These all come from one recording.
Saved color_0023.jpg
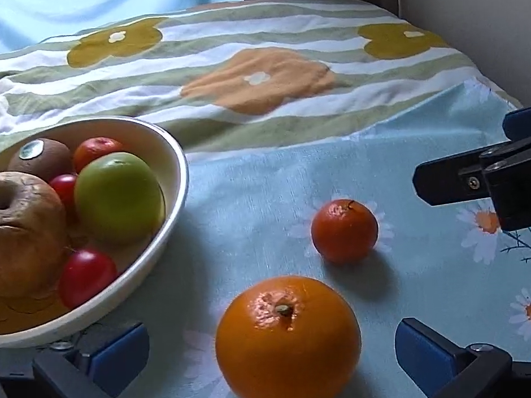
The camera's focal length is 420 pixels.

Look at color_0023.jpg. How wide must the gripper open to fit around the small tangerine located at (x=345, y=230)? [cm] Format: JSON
{"estimate_cm": 3.6}
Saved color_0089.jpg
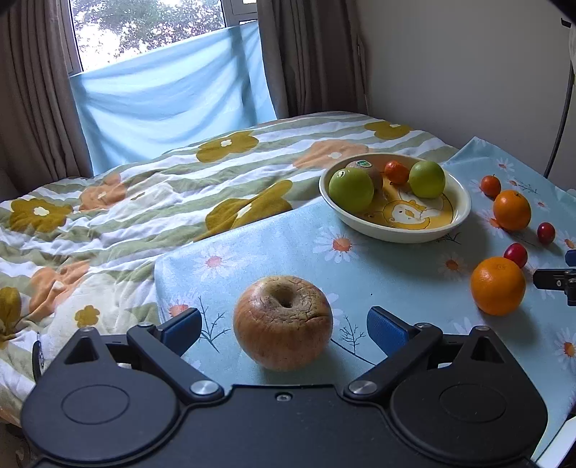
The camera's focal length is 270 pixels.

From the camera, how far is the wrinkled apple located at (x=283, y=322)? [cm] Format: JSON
{"estimate_cm": 16.5}
